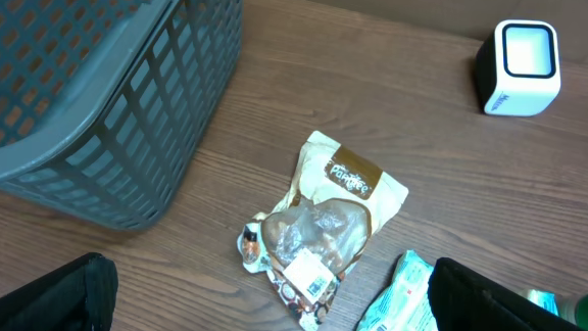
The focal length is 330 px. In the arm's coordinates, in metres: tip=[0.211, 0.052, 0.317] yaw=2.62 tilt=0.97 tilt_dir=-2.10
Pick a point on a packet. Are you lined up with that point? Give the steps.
Packet: pixel (301, 242)
Where the gripper would land if it went straight down: (263, 322)
Gap right in the image ≈ 0.042 m
Gap up in the image ≈ 0.083 m
Image right, in the arm's axes = (cos(yaw), sin(yaw)) = (cos(2.62), sin(2.62)) = (-0.867, 0.498)
Image up, in the arm's axes = (-sin(yaw), cos(yaw)) = (-0.498, -0.867)
Move = gap right × image right + gap up × image up = 0.042 × (-0.867, 0.498) + 0.083 × (-0.498, -0.867) = (-0.078, -0.051) m
Target = tip + move = (0.211, 0.052) + (-0.078, -0.051) = (0.133, 0.001) m
Distance to move = √((-0.078)² + (-0.051)²) = 0.093 m
Lined up (within 0.02 m)? 0.093 ≥ 0.02, so no
